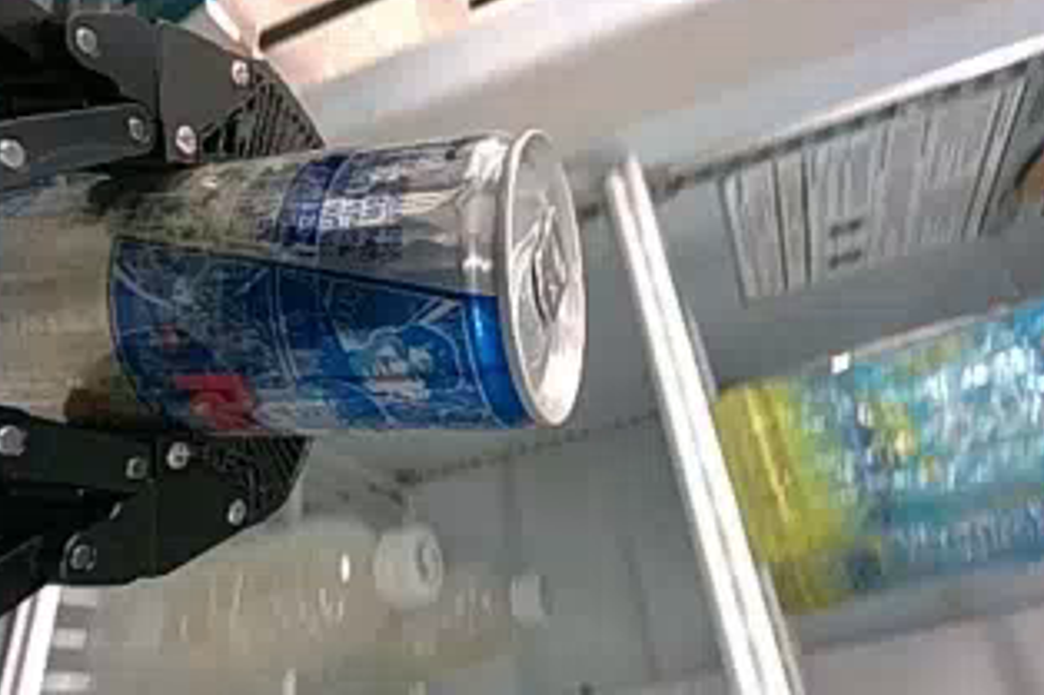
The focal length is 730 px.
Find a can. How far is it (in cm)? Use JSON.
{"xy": [317, 290], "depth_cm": 11.3}
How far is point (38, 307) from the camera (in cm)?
12.6
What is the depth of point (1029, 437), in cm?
22.8
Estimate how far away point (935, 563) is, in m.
0.366
